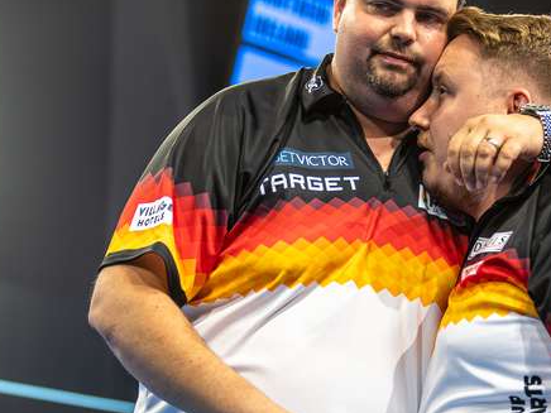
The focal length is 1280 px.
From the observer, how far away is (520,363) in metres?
1.86

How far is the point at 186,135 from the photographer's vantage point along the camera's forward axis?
7.37 feet

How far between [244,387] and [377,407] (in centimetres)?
25

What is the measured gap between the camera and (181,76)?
13.3 feet

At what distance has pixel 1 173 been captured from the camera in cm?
353

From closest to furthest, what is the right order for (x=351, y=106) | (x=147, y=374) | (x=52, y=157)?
1. (x=147, y=374)
2. (x=351, y=106)
3. (x=52, y=157)

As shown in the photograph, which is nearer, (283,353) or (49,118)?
(283,353)

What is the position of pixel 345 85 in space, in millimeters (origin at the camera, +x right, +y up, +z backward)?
(133, 231, -2432)

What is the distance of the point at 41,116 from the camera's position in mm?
3653

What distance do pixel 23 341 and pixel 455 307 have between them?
1.84 m

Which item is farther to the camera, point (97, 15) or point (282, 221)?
point (97, 15)

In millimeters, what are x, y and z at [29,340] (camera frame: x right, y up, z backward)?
(-667, -366, -3562)

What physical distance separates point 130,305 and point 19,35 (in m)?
1.76

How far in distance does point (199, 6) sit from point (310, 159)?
1.95 meters

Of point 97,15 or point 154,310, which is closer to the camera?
point 154,310

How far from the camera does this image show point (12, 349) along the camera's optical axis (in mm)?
3515

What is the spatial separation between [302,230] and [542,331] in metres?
0.51

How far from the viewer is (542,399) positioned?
1.85 meters

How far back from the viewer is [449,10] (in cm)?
237

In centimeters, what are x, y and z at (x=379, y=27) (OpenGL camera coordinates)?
(19, 33, -237)

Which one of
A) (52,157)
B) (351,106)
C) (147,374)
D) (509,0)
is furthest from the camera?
(509,0)

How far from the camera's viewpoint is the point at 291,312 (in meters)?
2.16

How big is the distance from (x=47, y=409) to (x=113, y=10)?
3.88ft
